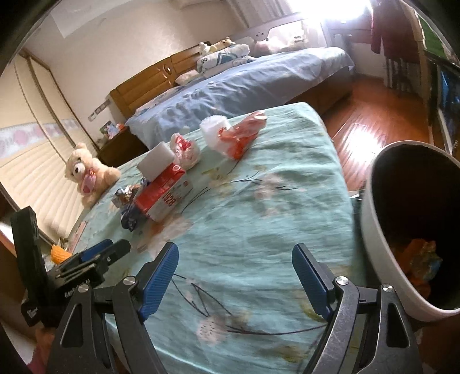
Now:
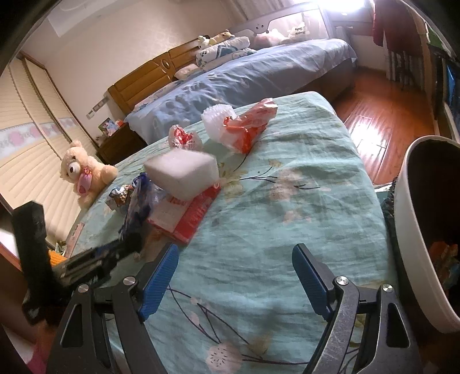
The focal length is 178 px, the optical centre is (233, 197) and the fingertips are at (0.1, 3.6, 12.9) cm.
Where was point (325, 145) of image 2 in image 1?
[306, 153]
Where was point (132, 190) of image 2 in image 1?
[137, 190]
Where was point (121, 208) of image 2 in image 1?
[125, 206]
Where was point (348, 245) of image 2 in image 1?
[318, 235]
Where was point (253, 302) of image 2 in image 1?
[237, 280]
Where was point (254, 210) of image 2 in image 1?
[241, 207]
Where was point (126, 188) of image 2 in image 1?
[131, 188]
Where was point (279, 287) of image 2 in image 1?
[259, 268]
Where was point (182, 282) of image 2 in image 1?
[179, 267]
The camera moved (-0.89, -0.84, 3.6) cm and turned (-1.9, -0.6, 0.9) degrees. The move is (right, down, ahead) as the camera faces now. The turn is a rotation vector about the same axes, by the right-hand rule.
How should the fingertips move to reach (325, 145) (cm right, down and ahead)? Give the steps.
Same point in image 1: (306, 153)
Lens distortion: too large to triangulate
Depth by eye ~ 19.0 cm
Right of the camera ~ 11.2 cm
Down from the camera ~ -6.3 cm
From the fingertips = (right, down, depth) - fingertips = (11.2, -6.3, 19.0) - (0.1, 3.6, 12.9) = (11.1, -9.9, 6.1) cm
Would closing now pinch that exact spot? no
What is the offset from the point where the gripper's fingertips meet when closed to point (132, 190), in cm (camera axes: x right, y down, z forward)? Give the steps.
Same point in image 1: (137, 190)
Lens distortion: too large to triangulate
Depth by eye ~ 28.4 cm
Right of the camera ~ -18.3 cm
Down from the camera ~ -1.3 cm
From the fingertips = (right, down, depth) - fingertips = (-18.3, -1.3, 28.4) - (0.1, 3.6, 12.9) = (-18.4, -4.9, 15.5) cm
Would closing now pinch that exact spot? no
